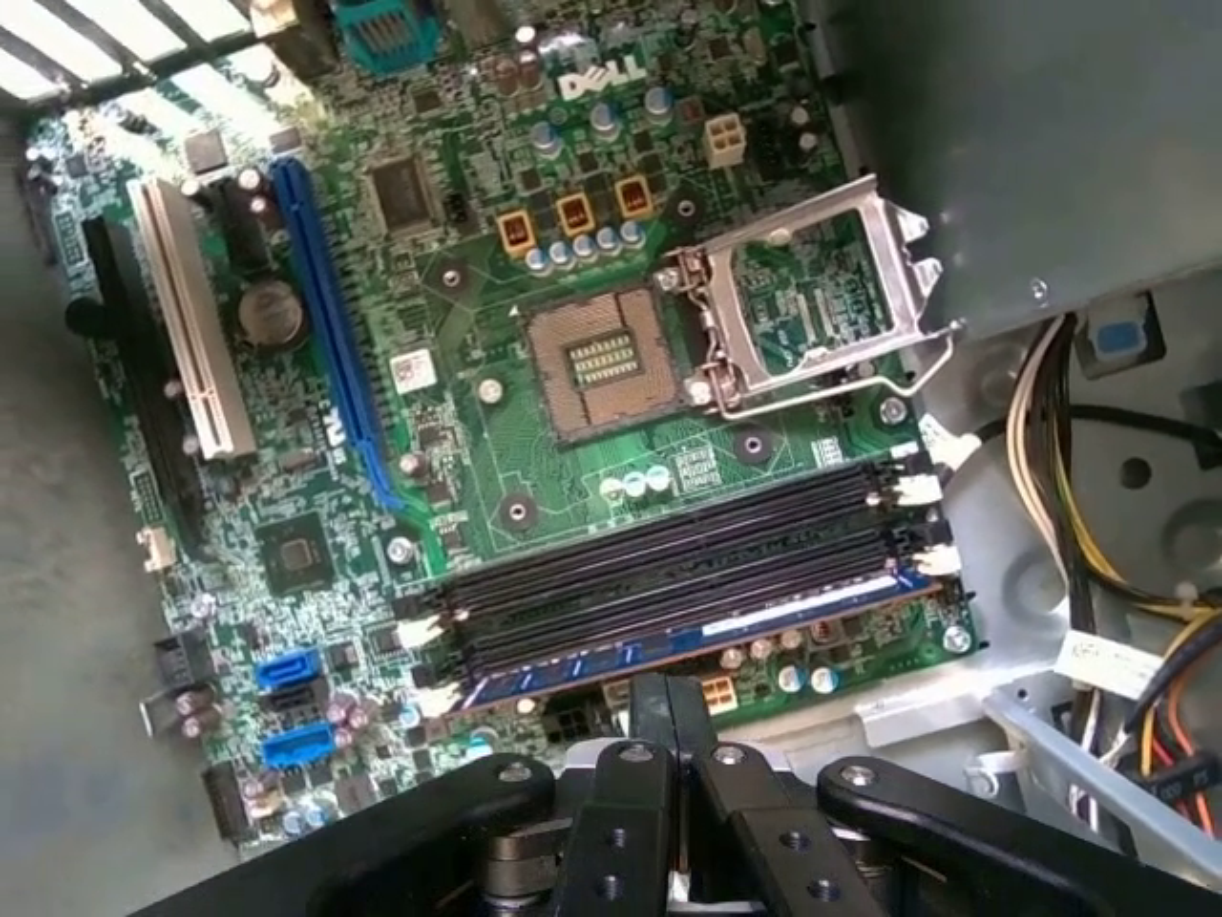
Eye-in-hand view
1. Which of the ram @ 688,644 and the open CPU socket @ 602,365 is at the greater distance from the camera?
The open CPU socket
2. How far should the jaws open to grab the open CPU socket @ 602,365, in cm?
About 4.0 centimetres
